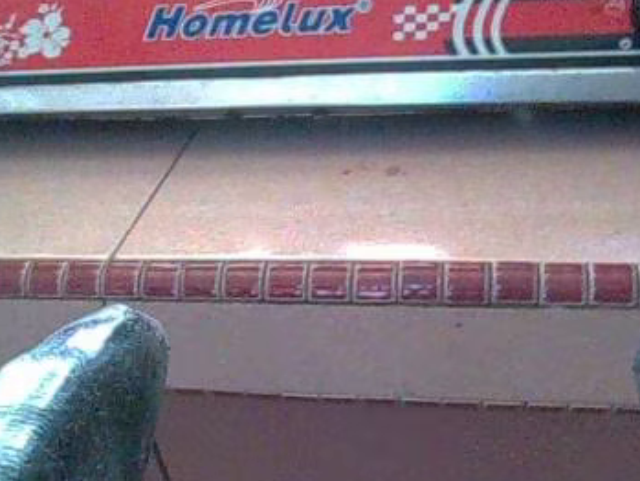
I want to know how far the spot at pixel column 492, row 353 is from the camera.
Depth: 12.2 inches.
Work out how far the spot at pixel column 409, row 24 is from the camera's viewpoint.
That's 14.2 inches.
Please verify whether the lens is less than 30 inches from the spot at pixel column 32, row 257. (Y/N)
Y.
